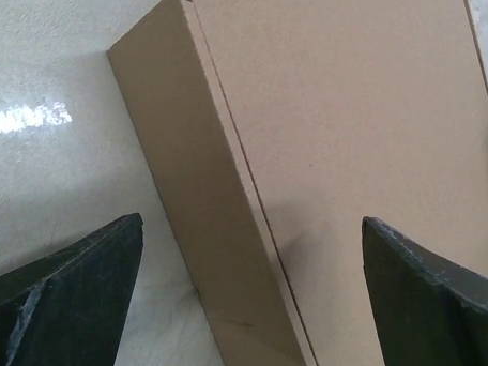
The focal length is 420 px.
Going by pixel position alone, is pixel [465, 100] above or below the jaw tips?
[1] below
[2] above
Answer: [2] above
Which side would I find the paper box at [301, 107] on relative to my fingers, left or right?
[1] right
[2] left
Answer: [1] right
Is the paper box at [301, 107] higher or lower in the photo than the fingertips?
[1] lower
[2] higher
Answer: [2] higher
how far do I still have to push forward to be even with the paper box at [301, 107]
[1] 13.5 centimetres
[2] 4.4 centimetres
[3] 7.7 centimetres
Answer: [2] 4.4 centimetres
